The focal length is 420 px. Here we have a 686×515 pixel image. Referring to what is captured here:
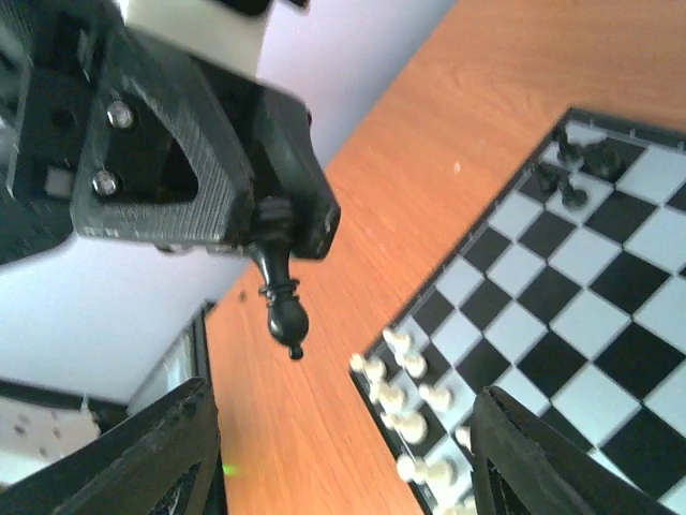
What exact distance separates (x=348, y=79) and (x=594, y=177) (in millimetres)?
417

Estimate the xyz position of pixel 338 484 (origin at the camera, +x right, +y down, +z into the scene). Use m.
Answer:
(-0.004, 0.191, 0.348)

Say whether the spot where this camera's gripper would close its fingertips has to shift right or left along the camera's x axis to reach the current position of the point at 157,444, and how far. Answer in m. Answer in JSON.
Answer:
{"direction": "left", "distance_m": 0.031}

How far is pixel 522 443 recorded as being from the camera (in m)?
0.068

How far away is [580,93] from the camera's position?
33.7 centimetres

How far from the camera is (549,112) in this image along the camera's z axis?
352mm

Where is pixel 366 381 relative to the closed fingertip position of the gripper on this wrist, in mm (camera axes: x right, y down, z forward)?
(18, 74, 259)

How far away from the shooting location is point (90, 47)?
13.2 cm

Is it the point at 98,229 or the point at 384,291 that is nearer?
the point at 98,229

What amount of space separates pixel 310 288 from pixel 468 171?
0.225 metres

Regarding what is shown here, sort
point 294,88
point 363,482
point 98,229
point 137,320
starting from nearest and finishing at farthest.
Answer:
point 98,229 < point 363,482 < point 294,88 < point 137,320

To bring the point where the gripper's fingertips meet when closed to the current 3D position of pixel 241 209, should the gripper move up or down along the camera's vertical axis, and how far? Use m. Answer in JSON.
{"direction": "up", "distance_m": 0.043}

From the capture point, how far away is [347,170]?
21.92 inches

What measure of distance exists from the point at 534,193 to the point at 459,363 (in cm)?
13.6

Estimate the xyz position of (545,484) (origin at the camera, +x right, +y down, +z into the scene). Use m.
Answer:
(0.030, 0.034, 0.061)

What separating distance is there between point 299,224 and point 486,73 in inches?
15.82

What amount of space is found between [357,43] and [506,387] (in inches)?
19.89

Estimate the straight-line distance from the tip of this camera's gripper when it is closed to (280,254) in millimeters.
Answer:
37

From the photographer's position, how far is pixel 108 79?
0.414 ft

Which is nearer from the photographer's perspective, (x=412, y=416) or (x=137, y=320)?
(x=412, y=416)

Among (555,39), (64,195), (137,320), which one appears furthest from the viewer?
(137,320)

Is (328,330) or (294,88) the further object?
(294,88)

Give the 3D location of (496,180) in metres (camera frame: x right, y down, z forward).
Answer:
(0.134, -0.065, 0.364)

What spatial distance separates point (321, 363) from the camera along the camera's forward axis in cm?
43.1

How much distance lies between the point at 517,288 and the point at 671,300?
0.087 meters

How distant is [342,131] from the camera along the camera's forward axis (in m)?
0.644

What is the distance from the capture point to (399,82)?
21.98 inches
